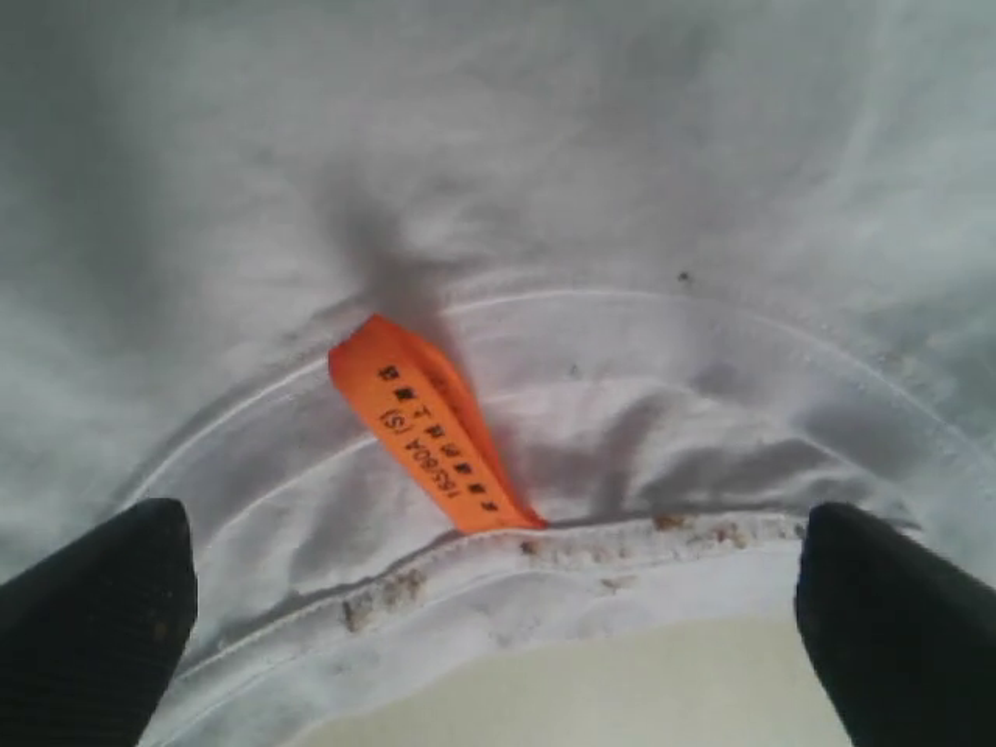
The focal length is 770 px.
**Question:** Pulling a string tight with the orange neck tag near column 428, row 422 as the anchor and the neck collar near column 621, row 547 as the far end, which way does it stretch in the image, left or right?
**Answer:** Right

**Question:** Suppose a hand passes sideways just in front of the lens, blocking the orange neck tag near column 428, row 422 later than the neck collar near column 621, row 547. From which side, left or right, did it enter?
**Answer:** Right

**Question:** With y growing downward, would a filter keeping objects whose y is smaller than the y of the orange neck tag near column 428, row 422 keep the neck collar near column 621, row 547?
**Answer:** No

